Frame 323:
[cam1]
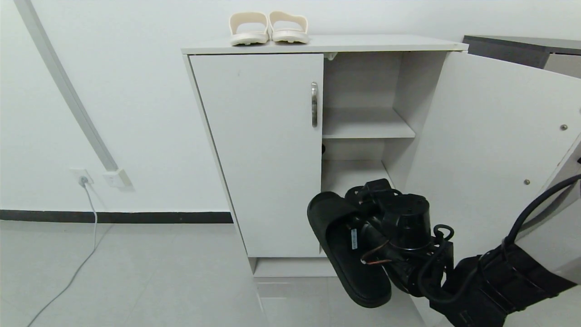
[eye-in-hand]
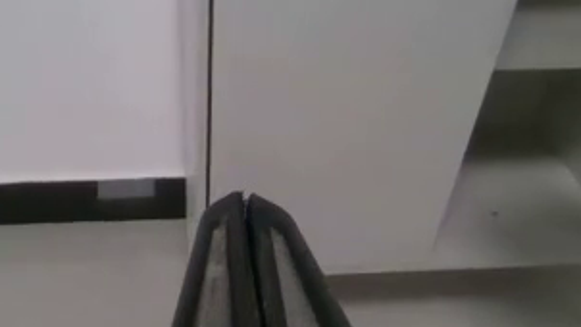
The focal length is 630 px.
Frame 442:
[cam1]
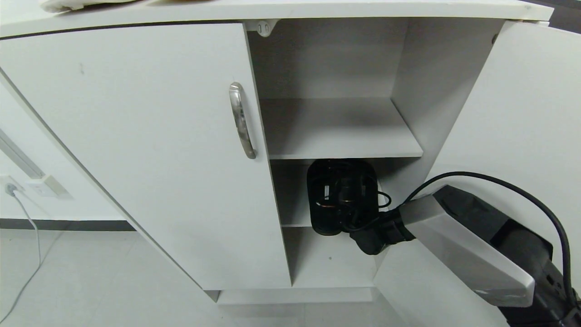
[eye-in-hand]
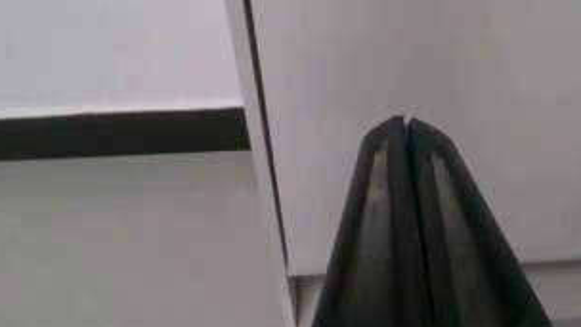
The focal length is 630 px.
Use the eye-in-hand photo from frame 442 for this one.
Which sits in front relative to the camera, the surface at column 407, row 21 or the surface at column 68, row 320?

Looks like the surface at column 407, row 21.

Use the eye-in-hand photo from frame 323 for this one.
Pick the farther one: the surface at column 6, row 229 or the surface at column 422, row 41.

The surface at column 6, row 229 is further away.

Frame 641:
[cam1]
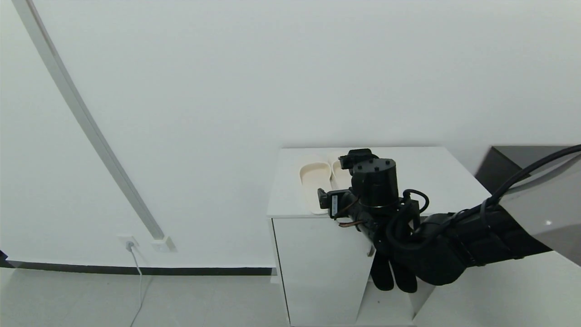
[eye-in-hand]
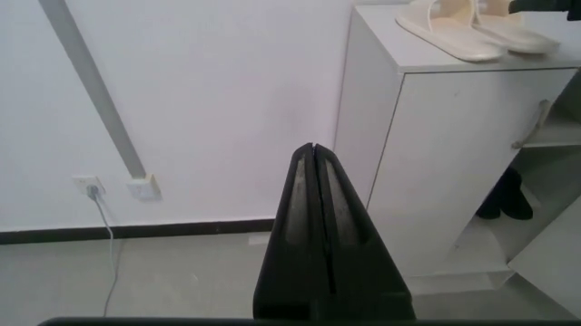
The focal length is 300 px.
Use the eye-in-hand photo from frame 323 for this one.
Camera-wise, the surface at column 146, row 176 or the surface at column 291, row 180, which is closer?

The nearer one is the surface at column 291, row 180.

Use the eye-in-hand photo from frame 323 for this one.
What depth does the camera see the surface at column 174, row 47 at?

About 0.657 m from the camera.

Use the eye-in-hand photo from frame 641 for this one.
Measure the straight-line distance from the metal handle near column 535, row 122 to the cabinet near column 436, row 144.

Best guess: 0.129 m.

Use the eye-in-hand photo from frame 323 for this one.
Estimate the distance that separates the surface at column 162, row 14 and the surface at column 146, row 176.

approx 0.193 m

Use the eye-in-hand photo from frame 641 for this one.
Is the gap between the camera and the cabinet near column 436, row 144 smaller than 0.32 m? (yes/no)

no

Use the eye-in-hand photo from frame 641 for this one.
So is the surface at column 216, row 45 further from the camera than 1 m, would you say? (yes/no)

no

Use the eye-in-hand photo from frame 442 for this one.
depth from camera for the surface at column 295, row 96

Its depth is about 0.304 m.

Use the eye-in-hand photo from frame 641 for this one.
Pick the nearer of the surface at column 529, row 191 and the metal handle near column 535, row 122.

Going with the metal handle near column 535, row 122.

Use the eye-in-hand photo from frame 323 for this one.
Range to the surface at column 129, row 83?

About 0.668 m from the camera.

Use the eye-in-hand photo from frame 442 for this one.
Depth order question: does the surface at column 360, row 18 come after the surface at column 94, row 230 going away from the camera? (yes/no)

no

